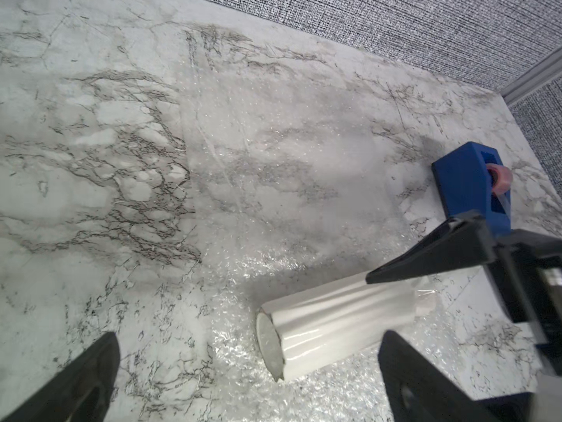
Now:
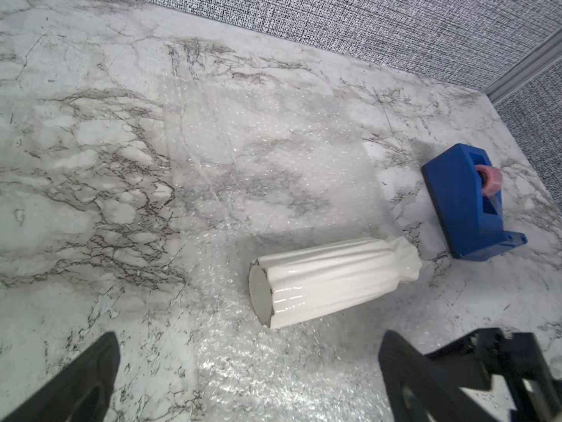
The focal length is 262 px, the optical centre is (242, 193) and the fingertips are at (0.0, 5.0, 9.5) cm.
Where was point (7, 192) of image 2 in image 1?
[32, 164]
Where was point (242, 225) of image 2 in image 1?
[253, 210]
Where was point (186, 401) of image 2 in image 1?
[195, 369]
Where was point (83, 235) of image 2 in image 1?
[102, 209]
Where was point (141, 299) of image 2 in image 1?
[155, 273]
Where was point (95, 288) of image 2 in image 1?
[112, 259]
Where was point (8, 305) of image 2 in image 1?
[33, 269]
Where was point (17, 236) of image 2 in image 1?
[41, 206]
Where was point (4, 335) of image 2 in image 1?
[29, 297]
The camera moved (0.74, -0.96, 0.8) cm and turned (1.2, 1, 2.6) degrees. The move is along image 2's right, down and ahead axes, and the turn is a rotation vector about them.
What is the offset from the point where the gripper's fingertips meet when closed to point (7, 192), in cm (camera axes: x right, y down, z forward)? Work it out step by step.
In image 1: (32, 164)
Lens distortion: small
Without the rotation = (32, 164) rotated by (-1.2, -1, -2.6) degrees = (24, 179)
Parallax in x = 24 - 7 = 17 px
Pixels from centre = 24 - 242 = -218 px
Depth = (focal length * move right - pixels from centre * move ahead) / parallax = (262 * 0.74 - (-218) * 0.8) / 17 = (193.88 - (-174.4)) / 17 = 368.28 / 17 = 21.7 cm
Right of the camera = (x - centre x) * depth / focal length = (7 - 242) * 21.7 / 262 = -19.5 cm
Down from the camera = (y - centre y) * depth / focal length = (192 - 193) * 21.7 / 262 = -0.1 cm
From the fingertips = (right, down, depth) - fingertips = (-19.5, -0.1, 21.7) - (0.0, 5.0, 9.5) = (-19.5, -5.1, 12.2) cm
Is that point where the fingertips would close? no
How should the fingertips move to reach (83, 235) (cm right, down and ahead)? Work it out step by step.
In image 1: (102, 209)
Lens distortion: small
Without the rotation = (102, 209) rotated by (-1.2, -1, -2.6) degrees = (97, 221)
Parallax in x = 97 - 83 = 14 px
Pixels from centre = 97 - 242 = -145 px
Depth = (focal length * move right - pixels from centre * move ahead) / parallax = (262 * 0.74 - (-145) * 0.8) / 14 = (193.88 - (-116)) / 14 = 309.88 / 14 = 22.1 cm
Right of the camera ≈ -13.5 cm
Down from the camera ≈ 3.3 cm
From the fingertips = (right, down, depth) - fingertips = (-13.5, 3.3, 22.1) - (0.0, 5.0, 9.5) = (-13.5, -1.7, 12.6) cm
Is that point where the fingertips would close? no
